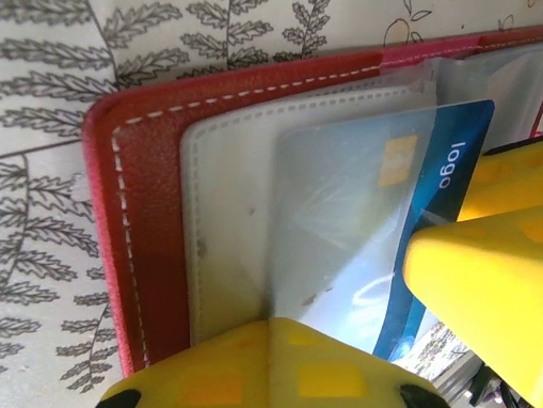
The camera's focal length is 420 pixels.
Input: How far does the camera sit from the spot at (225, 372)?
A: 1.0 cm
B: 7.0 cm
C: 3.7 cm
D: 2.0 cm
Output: B
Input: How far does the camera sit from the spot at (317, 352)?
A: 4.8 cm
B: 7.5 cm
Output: B
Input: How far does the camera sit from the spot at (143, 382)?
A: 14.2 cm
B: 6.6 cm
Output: B
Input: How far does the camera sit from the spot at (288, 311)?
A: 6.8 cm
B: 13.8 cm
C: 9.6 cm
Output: C
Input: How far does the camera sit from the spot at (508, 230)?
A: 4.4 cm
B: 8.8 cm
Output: B
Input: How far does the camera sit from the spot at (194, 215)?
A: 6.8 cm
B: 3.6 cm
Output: A
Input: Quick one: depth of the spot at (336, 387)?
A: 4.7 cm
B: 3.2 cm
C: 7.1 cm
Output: C
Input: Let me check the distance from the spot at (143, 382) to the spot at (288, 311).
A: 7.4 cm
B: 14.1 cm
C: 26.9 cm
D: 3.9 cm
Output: D
